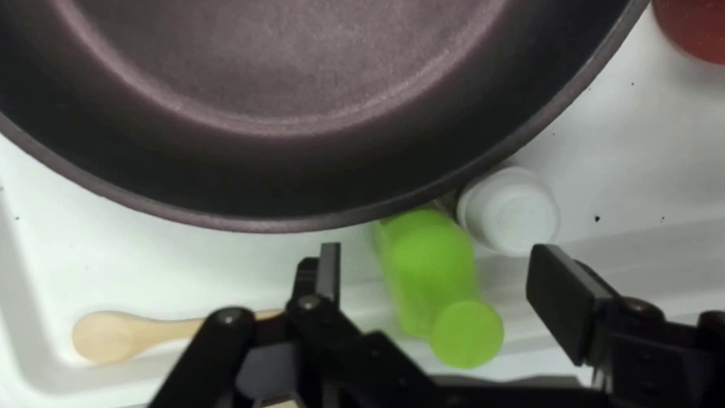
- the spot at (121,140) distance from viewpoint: 216 millimetres
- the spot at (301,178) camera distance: 223 millimetres
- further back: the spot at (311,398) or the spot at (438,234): the spot at (438,234)
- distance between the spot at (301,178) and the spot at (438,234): 76 millimetres
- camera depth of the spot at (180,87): 237 millimetres
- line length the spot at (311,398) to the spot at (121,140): 158 millimetres
